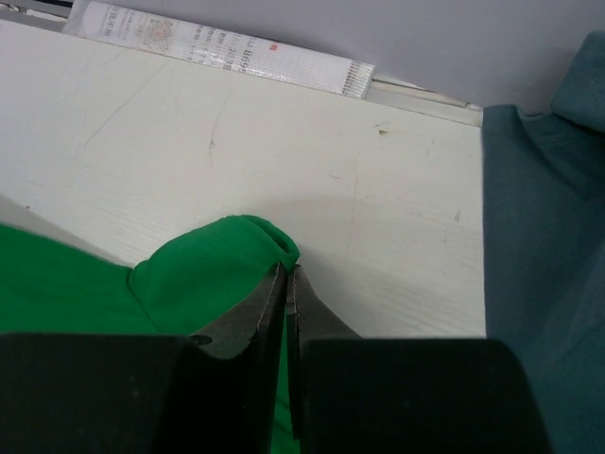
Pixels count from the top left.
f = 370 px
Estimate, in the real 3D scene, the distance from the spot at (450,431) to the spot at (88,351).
about 32 millimetres
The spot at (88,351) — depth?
about 34 millimetres
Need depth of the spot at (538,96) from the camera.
about 251 millimetres
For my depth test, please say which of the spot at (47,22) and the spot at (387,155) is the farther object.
the spot at (47,22)
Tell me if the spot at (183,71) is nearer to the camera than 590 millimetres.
yes
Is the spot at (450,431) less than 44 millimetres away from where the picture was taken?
yes
